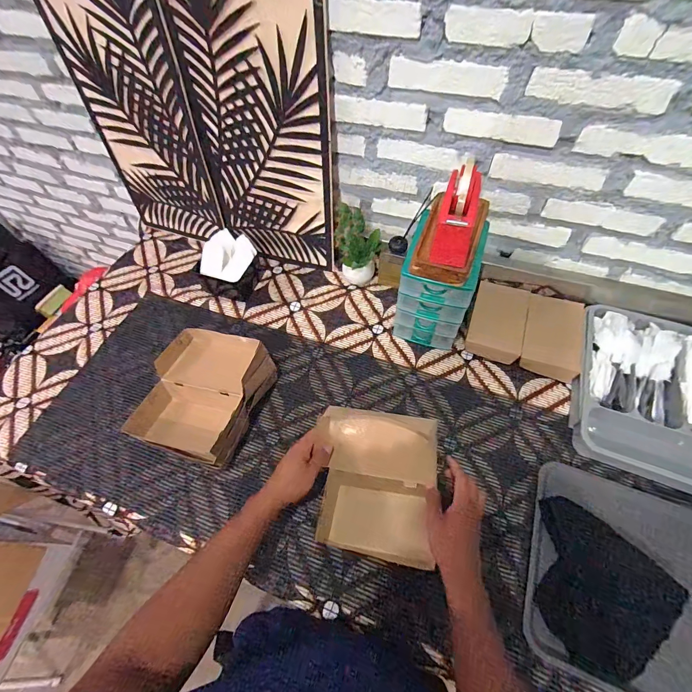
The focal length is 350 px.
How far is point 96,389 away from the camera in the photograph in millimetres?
777

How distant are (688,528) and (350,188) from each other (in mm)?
883

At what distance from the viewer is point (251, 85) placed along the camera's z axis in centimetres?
65.5

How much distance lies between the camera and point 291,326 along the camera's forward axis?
83.6cm

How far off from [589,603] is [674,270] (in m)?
0.63

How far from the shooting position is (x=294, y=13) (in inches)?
21.62

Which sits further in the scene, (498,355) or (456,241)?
(498,355)

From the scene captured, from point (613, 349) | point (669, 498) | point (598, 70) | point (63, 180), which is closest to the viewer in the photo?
point (598, 70)

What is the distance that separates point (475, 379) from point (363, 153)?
529 millimetres

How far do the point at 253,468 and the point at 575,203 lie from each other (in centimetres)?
78.7

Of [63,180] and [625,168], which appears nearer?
[625,168]

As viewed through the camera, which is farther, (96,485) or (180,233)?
(180,233)

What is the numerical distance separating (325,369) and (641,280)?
0.69m

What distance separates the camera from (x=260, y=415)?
0.71 meters

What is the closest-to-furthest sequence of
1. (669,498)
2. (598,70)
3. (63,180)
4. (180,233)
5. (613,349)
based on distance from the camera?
(598,70), (669,498), (613,349), (180,233), (63,180)

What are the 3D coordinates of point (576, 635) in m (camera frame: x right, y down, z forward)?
(0.327, 0.411, 0.494)

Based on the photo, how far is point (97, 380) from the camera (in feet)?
2.58

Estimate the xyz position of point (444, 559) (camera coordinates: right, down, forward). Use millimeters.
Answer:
(133, 288, 469)

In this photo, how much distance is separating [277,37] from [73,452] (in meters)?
0.85

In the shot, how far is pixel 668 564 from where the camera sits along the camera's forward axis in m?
0.53

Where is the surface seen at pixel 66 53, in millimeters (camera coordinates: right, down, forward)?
(-593, -621, 739)

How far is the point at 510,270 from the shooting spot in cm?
80.1

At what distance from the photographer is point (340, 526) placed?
0.58 metres
